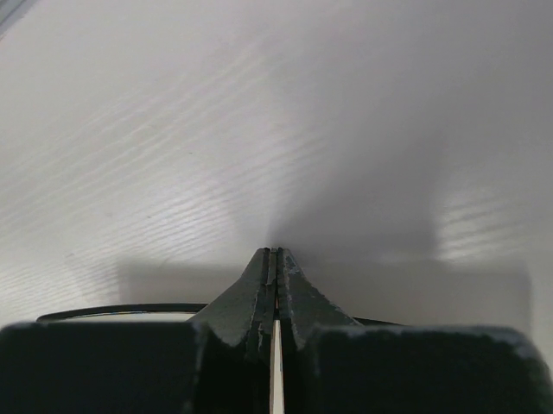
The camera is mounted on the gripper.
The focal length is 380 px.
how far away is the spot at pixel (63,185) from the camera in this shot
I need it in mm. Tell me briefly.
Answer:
From where the picture was taken, the spot at pixel (63,185) is about 193mm away.
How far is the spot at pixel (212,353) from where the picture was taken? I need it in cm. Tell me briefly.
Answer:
Relative to the camera, the spot at pixel (212,353) sits at a depth of 4.1cm.
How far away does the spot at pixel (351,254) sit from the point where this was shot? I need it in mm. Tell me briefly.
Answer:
The distance from the camera to the spot at pixel (351,254) is 156mm.
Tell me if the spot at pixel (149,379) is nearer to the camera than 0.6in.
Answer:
No
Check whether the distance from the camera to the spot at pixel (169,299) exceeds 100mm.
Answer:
Yes
